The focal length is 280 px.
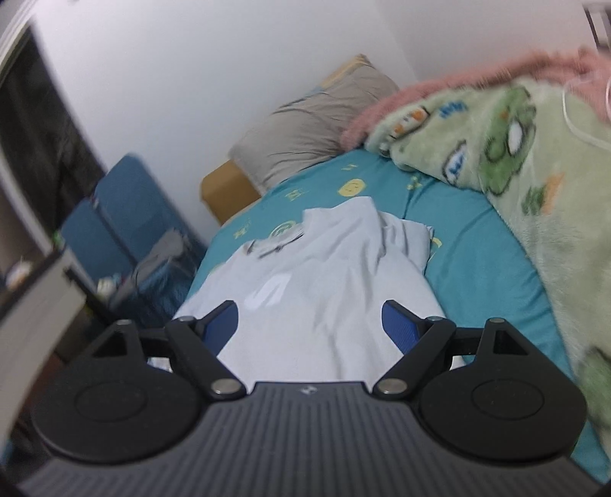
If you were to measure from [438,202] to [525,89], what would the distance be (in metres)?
0.259

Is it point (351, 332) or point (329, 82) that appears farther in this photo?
point (329, 82)

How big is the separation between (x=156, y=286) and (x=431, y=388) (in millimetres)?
1153

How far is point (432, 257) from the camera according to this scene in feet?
1.262

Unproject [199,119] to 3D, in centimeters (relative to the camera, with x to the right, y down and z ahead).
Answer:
(-49.8, -53.3, 112.8)

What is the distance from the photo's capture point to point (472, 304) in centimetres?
28.4

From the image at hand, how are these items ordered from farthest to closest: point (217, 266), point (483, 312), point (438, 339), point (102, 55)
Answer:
point (102, 55), point (217, 266), point (483, 312), point (438, 339)

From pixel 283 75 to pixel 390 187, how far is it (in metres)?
0.793

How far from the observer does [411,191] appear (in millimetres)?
540

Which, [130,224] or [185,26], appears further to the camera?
[130,224]

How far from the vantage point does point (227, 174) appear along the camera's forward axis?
1.134m

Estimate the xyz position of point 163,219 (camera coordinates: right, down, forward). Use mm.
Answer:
(-740, -97, 1288)

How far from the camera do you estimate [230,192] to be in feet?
3.709

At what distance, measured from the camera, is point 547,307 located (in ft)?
0.683

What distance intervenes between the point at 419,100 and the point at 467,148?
0.853ft

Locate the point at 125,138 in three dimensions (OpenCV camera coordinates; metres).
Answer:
(-0.928, -0.497, 1.136)

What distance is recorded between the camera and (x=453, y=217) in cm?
41.7

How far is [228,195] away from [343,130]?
52.8 centimetres

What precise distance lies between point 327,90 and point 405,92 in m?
0.421

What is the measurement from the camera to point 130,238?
129.5 centimetres

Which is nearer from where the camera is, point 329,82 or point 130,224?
point 329,82

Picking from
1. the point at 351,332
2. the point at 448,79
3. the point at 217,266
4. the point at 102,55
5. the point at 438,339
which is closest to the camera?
the point at 438,339

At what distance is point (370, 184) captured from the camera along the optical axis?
0.669 m
